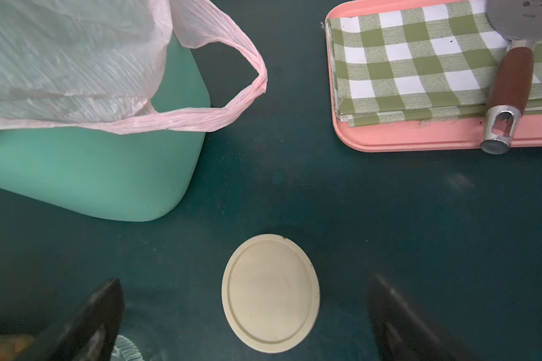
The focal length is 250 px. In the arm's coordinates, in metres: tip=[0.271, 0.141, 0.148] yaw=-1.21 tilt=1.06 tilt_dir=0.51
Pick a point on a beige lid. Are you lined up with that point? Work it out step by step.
Beige lid: at (270, 294)
Going straight down, the gripper lands at: (283, 308)
Offset right in the image ≈ -0.010 m
Offset up in the image ≈ 0.009 m
Image right, in the arm's axes = (cos(yaw), sin(yaw)) = (cos(-1.21), sin(-1.21)) = (0.353, -0.936)
Image up, in the arm's axes = (-sin(yaw), cos(yaw)) = (0.936, 0.353)
Move = offset right * image right + offset up * image up = -0.010 * (0.353, -0.936) + 0.009 * (0.936, 0.353) = (0.005, 0.013) m
Goal = tip + move = (0.271, 0.141) + (0.005, 0.013) = (0.276, 0.154) m
Length of the move = sqrt(0.005^2 + 0.013^2) = 0.014 m
Lined up (within 0.02 m)? 0.014 < 0.02, so yes
